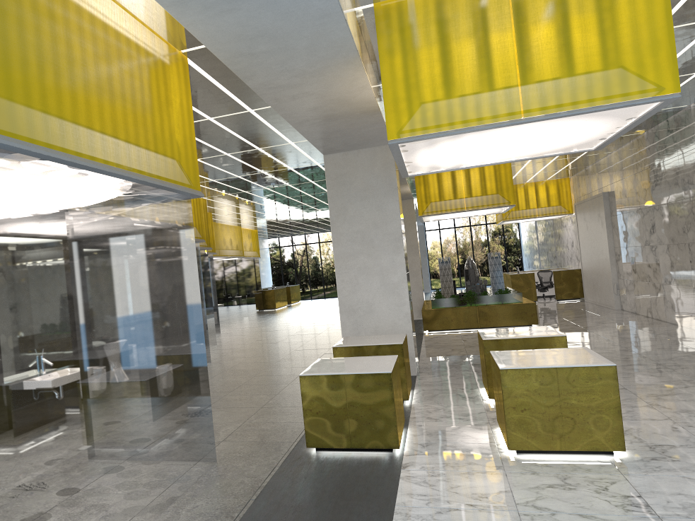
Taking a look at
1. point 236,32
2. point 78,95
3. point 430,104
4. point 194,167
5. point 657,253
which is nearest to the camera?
point 78,95

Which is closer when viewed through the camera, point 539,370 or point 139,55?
point 139,55

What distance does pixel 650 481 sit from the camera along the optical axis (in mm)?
7473

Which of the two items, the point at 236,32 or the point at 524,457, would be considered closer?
the point at 236,32

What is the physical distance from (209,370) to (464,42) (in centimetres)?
1226

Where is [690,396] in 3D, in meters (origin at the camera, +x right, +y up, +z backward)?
(5.42, -2.23, -11.38)

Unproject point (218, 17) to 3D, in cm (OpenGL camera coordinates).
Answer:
(-132, 255, -622)

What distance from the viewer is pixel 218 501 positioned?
6965 mm

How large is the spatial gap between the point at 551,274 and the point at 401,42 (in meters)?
27.7

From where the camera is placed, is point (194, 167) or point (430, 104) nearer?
point (430, 104)

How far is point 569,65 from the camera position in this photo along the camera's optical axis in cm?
771

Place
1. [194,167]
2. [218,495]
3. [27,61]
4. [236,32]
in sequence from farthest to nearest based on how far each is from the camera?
[194,167]
[218,495]
[236,32]
[27,61]

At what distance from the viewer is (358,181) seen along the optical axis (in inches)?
580

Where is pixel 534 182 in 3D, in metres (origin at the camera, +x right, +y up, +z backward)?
(8.82, 3.78, -32.49)

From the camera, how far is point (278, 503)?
6901mm

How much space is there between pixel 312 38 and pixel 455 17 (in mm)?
1802

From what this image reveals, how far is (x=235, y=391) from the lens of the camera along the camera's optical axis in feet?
45.2

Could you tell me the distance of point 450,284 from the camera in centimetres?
2478

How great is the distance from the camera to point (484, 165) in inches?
437

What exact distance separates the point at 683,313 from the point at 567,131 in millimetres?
13161

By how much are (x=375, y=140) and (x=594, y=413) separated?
300 inches

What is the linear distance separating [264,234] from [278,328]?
68.9 ft

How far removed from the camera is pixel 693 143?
17.9 metres
